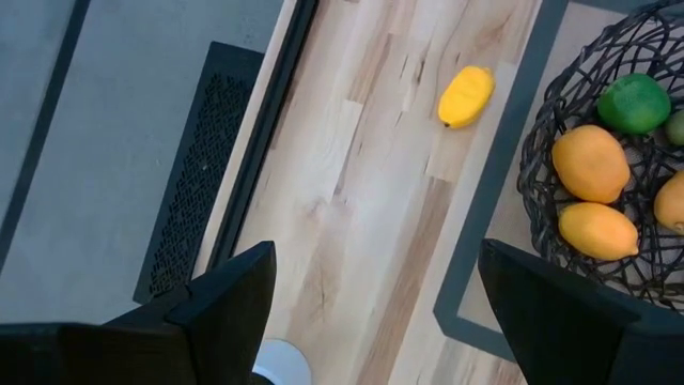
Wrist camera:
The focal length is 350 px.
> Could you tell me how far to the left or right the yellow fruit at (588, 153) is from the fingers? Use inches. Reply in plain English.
Looks like 8.4 inches to the right.
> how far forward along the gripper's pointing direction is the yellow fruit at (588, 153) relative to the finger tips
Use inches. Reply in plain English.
Around 8.5 inches forward.
